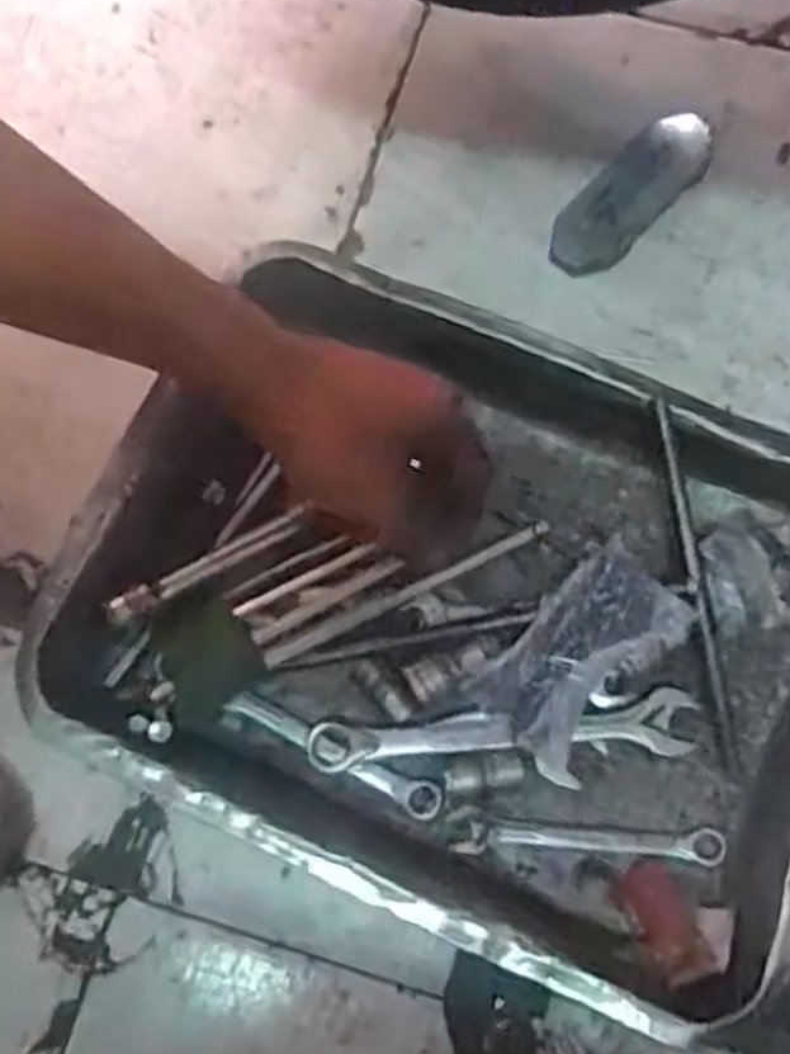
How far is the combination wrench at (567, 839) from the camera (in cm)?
50.9
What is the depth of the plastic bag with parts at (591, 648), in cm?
50.8
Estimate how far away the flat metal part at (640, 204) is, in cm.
62.1
